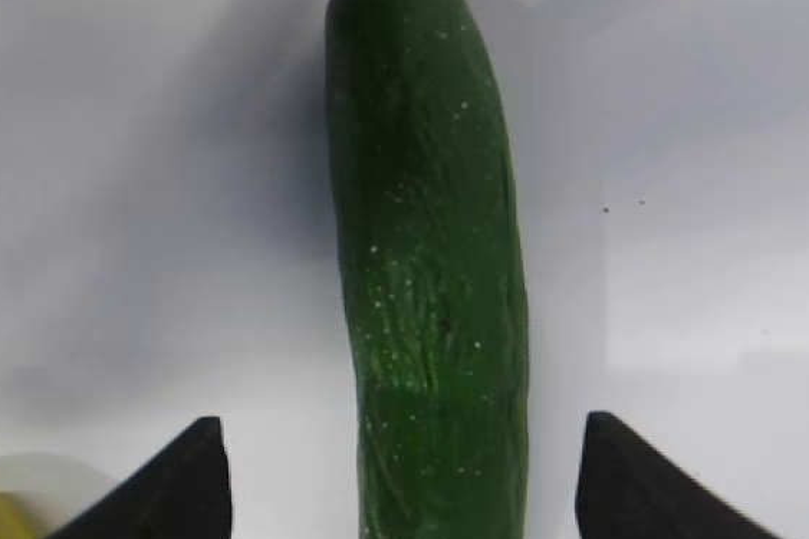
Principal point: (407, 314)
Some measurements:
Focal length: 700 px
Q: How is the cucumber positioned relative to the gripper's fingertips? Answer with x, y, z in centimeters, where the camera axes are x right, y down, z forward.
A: (0.7, -2.3, 3.3)
